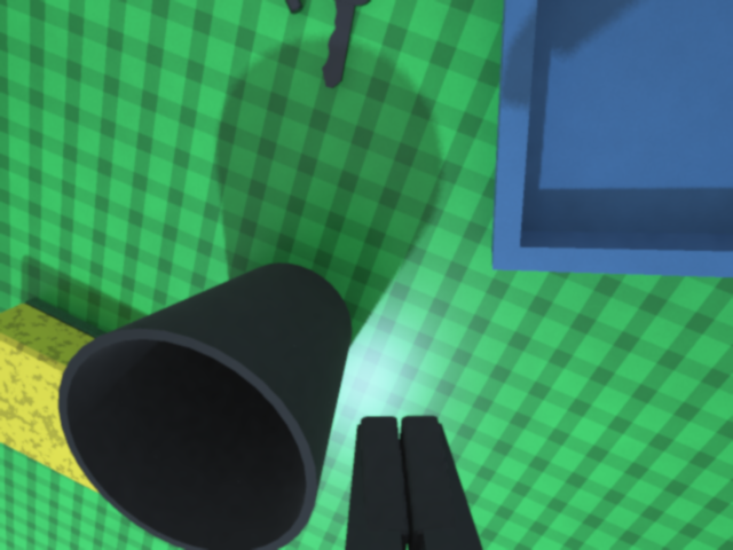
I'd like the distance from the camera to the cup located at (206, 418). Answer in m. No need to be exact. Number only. 0.18
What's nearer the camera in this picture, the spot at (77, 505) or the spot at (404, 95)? spot at (404, 95)
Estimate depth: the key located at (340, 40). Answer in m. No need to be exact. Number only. 0.15
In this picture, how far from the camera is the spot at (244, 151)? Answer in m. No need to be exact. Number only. 0.18
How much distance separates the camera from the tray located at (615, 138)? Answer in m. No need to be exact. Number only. 0.14
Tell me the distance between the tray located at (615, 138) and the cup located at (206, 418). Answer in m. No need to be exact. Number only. 0.18
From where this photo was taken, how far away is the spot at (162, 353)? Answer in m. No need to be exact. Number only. 0.17
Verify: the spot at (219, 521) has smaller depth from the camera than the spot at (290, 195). yes
